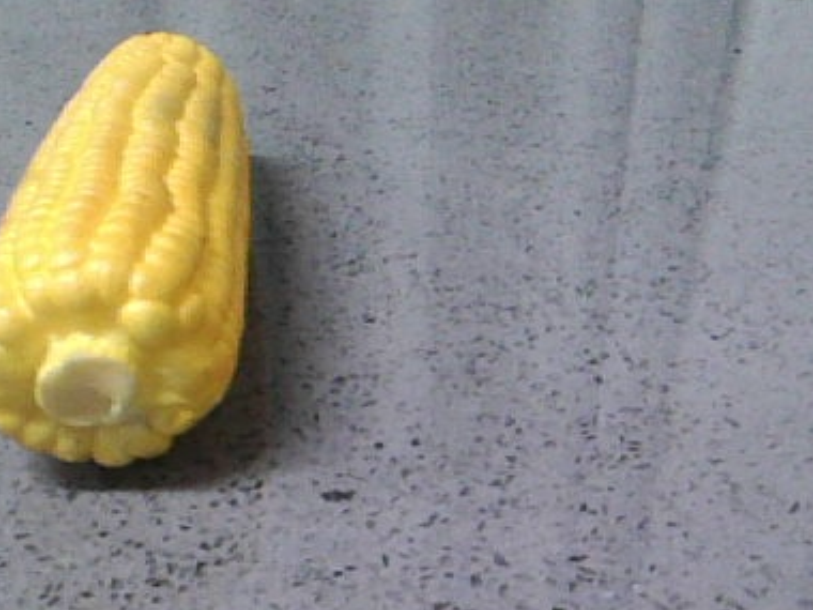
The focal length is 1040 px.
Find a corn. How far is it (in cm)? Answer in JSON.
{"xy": [108, 287], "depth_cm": 17.9}
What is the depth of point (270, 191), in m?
0.315
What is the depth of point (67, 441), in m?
0.192
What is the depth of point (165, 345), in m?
0.185
